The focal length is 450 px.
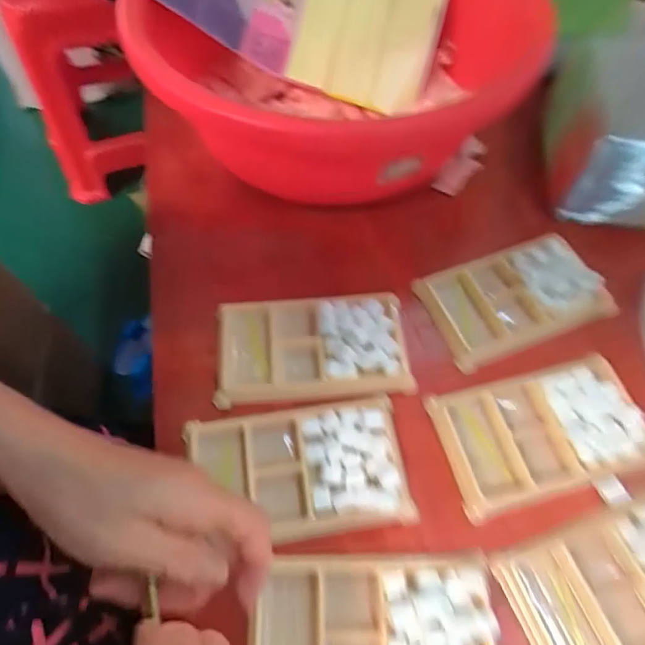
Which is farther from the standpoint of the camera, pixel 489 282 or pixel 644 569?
pixel 489 282

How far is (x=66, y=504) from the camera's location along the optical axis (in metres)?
0.183

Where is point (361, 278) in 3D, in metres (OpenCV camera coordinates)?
(0.032, -0.037, 0.377)

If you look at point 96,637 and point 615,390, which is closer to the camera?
point 96,637

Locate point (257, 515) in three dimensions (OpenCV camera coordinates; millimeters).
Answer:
(-32, 94, 219)

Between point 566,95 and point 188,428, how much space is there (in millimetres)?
444

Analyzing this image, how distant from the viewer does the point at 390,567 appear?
25.8 cm

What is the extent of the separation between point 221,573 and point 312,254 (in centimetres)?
25.1

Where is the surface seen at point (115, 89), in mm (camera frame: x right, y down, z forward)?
(-583, -656, 1265)

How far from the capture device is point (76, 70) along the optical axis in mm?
1244

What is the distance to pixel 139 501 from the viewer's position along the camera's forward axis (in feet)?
0.626

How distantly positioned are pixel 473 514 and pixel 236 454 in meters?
0.154

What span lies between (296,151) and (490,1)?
20.8 cm

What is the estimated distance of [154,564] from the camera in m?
0.197

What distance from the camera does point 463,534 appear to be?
27.4cm

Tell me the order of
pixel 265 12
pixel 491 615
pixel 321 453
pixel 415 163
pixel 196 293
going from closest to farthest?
pixel 491 615 < pixel 321 453 < pixel 415 163 < pixel 196 293 < pixel 265 12

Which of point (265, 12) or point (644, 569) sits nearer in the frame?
point (644, 569)

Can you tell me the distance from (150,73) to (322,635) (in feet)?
1.164

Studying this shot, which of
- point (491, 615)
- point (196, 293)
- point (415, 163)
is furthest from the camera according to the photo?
point (196, 293)

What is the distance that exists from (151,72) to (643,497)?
41.3 centimetres

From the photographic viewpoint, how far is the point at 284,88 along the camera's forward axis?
419 millimetres

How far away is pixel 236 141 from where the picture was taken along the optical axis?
30.6cm

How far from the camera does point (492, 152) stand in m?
0.424
